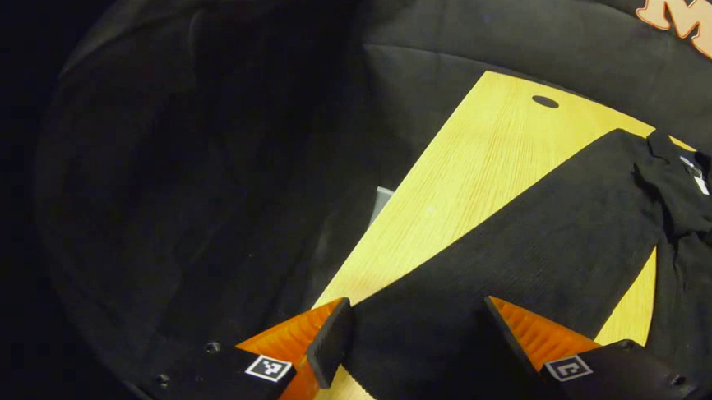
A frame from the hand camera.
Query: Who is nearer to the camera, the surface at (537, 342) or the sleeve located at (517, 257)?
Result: the surface at (537, 342)
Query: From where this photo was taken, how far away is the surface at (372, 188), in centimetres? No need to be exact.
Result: 110 cm
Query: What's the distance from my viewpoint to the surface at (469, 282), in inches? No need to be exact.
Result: 6 in
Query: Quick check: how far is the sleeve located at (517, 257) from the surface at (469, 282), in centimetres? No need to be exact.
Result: 4 cm
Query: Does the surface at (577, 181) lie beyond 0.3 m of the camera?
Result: no
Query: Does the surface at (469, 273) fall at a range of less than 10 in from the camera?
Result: yes
